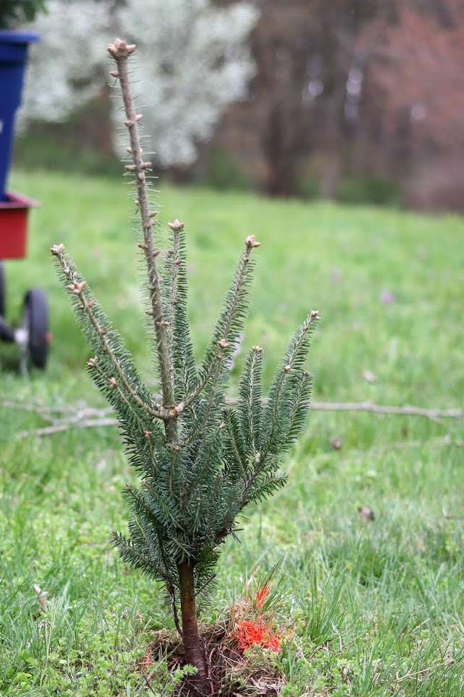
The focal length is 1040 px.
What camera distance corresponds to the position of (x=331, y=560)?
309cm

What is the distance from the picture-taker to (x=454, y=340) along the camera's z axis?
6229 mm

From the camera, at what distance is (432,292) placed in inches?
313

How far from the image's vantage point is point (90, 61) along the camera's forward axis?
22.8 meters

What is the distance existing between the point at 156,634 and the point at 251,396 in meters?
0.73

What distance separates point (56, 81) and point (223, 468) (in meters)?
20.5

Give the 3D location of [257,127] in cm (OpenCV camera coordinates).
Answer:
(70, -626, 2994)

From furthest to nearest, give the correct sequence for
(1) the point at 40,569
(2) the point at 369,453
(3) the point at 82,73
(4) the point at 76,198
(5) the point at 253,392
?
(3) the point at 82,73 → (4) the point at 76,198 → (2) the point at 369,453 → (1) the point at 40,569 → (5) the point at 253,392

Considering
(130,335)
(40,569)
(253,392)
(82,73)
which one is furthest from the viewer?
(82,73)

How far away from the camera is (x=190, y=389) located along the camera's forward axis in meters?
2.22

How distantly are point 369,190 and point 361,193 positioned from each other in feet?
0.88

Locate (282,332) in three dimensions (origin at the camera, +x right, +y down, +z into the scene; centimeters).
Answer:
(29, -9, 604)

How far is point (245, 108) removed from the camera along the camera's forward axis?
29555mm

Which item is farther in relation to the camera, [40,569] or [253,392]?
[40,569]

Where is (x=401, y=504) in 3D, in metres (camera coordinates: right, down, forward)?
(0.58, 0.54, 3.58)

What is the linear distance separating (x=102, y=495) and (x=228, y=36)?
2059 centimetres

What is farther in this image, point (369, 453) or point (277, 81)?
point (277, 81)

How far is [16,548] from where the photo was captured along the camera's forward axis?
289cm

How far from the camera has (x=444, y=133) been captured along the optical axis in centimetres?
1860

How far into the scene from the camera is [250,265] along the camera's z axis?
7.15 ft

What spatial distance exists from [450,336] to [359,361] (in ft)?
3.48

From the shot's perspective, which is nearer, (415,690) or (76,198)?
(415,690)

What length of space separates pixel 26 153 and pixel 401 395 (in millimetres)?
26323
